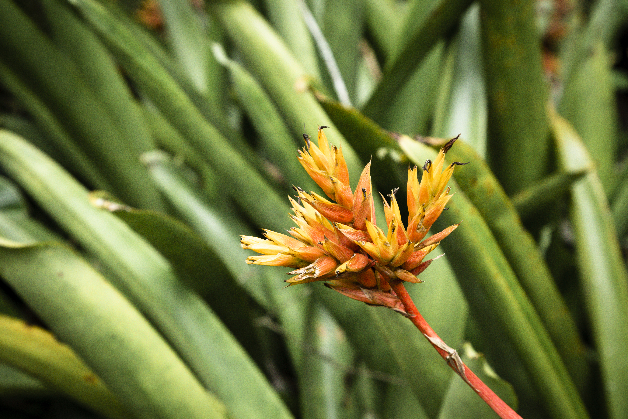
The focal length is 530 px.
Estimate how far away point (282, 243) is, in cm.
16.1
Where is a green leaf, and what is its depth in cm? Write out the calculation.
Position in the image: (522, 257)
Endpoints: (458, 144), (588, 377)
Size in the image = √((588 − 458)² + (377 − 144)²) = 267 px
Physical size ≈ 18.0 cm
Depth = focal length × physical size / size in the image = 530 × 18.0 / 267 = 35.7 cm
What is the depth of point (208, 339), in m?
0.370
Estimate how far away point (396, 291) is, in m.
0.161
